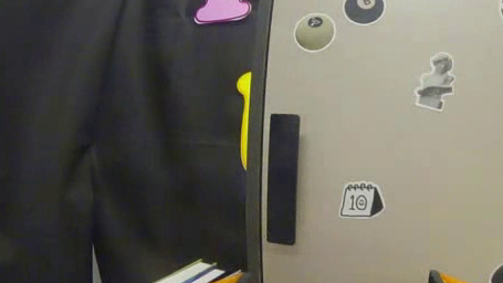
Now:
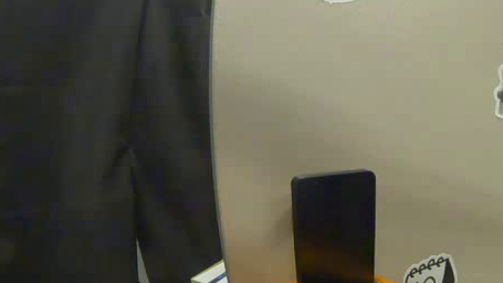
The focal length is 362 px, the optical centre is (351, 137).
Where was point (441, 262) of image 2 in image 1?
[373, 193]
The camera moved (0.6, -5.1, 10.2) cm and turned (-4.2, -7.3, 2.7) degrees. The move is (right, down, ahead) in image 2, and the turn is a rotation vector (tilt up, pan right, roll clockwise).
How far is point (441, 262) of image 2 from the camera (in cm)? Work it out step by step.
Match in image 1: (373, 193)
Lens distortion: too large to triangulate
Estimated depth ≈ 18.6 cm
